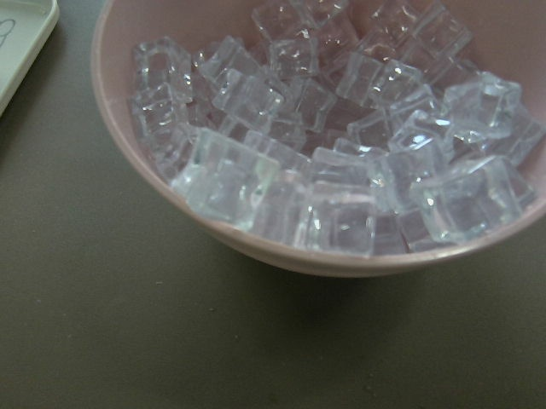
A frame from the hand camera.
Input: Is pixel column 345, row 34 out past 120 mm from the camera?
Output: Yes.
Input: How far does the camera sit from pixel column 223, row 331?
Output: 201 mm.
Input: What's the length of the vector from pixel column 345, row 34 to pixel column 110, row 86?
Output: 143 mm.
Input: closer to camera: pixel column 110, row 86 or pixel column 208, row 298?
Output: Pixel column 110, row 86.
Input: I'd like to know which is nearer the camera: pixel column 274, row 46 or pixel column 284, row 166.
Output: Pixel column 284, row 166.
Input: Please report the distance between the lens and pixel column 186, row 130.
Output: 171 mm.
